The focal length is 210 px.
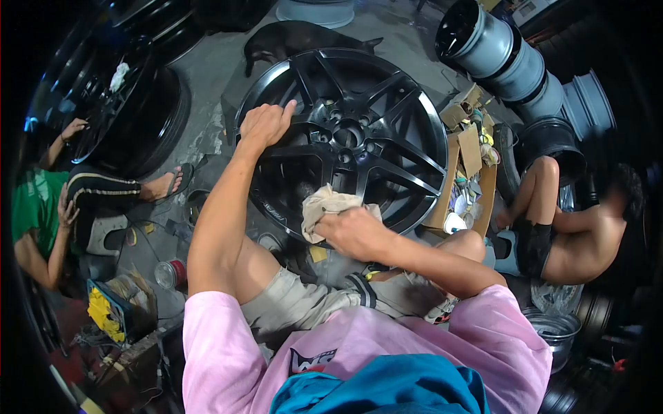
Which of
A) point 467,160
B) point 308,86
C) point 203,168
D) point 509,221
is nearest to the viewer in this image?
point 308,86

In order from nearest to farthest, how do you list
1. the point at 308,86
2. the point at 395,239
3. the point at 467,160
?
the point at 395,239
the point at 308,86
the point at 467,160

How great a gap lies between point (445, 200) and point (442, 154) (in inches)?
12.85

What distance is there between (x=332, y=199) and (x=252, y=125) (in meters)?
0.22

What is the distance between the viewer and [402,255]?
0.34m

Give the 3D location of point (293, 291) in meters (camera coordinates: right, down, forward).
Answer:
(-0.087, 0.150, 0.396)

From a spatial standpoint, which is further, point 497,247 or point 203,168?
point 497,247

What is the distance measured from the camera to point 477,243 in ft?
1.41

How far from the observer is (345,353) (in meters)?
0.20

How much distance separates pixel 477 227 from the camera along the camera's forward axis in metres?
0.80

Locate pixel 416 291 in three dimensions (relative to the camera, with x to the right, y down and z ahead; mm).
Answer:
(196, 189, 479)

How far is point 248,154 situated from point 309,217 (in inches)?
6.25

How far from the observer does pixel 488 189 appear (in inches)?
32.07

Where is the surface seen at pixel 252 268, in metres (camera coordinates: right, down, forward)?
(-0.142, 0.089, 0.329)

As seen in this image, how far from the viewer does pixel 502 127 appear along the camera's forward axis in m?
0.86

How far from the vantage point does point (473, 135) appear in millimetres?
739

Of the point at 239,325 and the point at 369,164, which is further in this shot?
the point at 369,164

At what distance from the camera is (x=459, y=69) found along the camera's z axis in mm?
1003

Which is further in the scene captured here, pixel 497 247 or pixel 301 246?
pixel 497 247

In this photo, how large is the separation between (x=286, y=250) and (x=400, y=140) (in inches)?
21.15

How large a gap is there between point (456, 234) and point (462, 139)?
520 millimetres

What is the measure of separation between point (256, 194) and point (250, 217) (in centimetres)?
40.7

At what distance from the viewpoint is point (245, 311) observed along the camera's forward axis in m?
0.34
